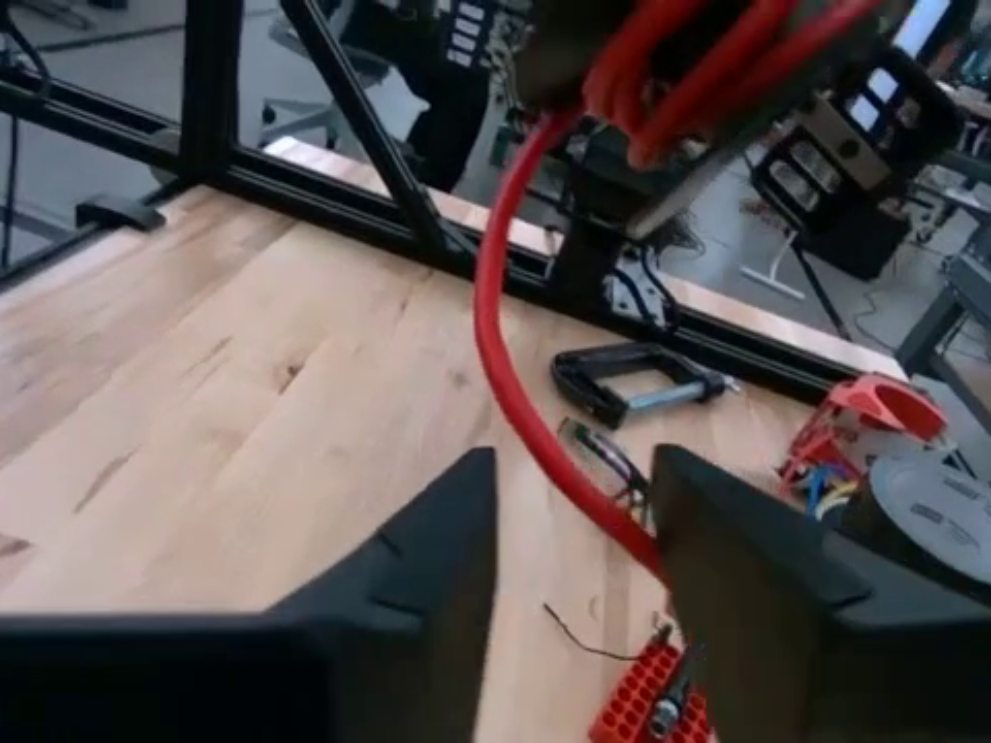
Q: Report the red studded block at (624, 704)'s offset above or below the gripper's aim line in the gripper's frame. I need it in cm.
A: 19.7 cm down
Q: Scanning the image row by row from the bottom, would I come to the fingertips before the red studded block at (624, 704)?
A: no
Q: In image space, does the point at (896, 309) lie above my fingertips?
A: yes
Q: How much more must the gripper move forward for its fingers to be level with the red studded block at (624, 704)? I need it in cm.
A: 13.6 cm
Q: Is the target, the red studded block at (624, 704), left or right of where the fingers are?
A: right
